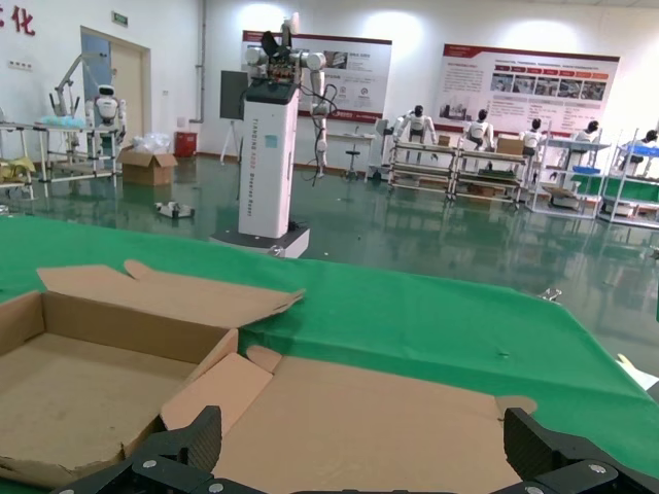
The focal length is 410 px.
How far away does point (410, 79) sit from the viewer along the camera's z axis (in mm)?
6368

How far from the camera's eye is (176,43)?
253.53 inches

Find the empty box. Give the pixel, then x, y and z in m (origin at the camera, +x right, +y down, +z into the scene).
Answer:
(72, 386), at (-0.259, 0.137, 0.398)

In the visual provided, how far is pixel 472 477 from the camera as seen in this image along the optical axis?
328 millimetres

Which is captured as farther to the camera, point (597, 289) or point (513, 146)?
point (513, 146)

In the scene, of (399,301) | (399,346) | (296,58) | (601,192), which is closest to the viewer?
(399,346)

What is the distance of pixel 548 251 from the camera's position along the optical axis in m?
4.06

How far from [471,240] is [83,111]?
5167mm

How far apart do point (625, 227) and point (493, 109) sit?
254.1 cm

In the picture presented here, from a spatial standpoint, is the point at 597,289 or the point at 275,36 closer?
the point at 275,36

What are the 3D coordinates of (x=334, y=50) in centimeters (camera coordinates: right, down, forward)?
(3.7, -314.1, 634.6)

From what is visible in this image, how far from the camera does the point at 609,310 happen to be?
2847 millimetres

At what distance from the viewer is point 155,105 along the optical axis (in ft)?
20.90

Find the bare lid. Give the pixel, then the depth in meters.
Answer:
(360,413), 0.394 meters

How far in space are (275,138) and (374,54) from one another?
4559mm

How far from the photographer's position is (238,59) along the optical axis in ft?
21.74

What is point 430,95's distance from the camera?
6385 millimetres

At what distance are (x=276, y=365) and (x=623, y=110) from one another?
7334 mm

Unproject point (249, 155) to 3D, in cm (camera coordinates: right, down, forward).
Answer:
(-52.5, -59.9, 258.1)
